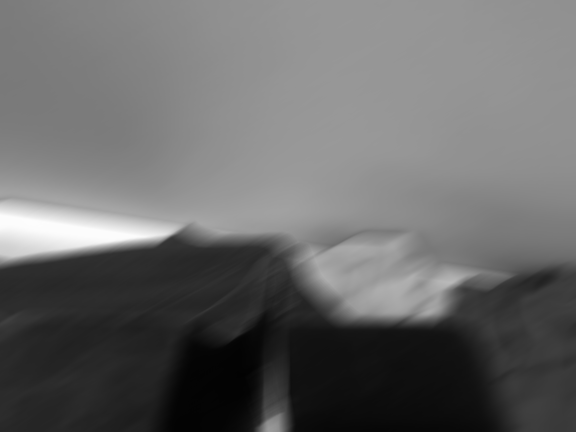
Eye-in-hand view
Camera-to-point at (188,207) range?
33.9 cm

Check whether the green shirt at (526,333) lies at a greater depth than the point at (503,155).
yes

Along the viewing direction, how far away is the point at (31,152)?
26.8 cm

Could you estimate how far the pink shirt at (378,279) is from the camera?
35.8 cm

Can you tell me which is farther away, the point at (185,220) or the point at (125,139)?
the point at (185,220)

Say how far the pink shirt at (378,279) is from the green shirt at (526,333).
16.8 cm

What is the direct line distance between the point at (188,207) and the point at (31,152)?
12.9 cm

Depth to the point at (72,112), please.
22.2 cm

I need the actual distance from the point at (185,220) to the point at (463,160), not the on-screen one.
26.5 cm

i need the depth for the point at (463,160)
23.5 cm

